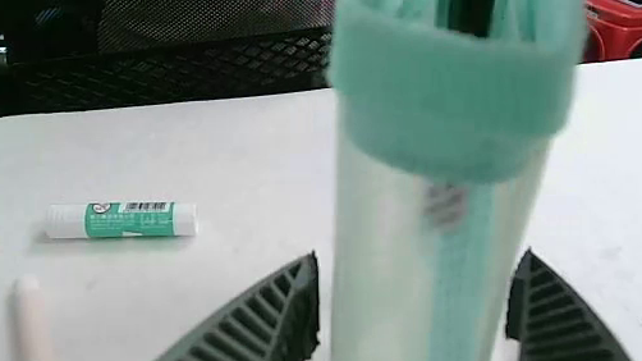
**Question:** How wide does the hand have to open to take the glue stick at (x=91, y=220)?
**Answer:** Around 1.9 cm.

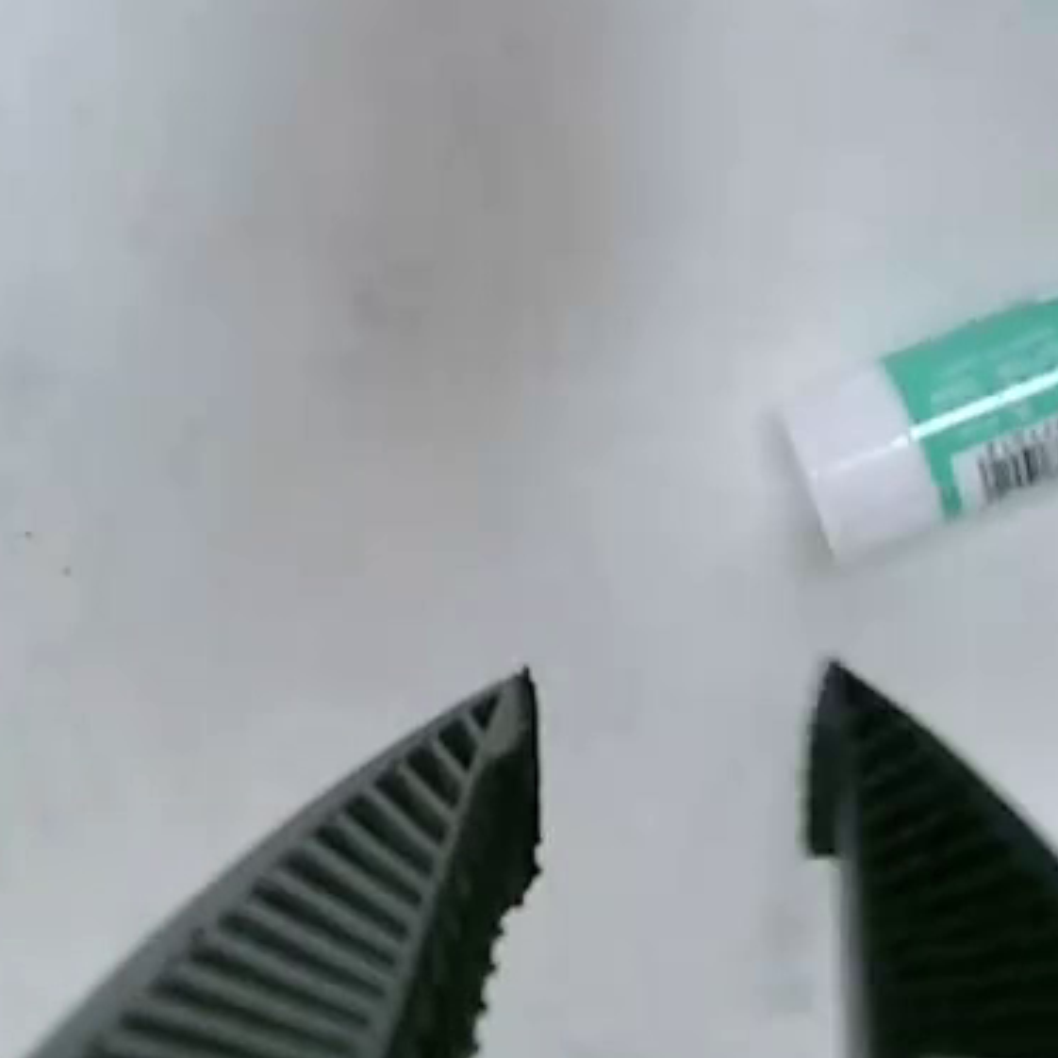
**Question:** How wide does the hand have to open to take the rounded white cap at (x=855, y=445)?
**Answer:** Around 1.3 cm.

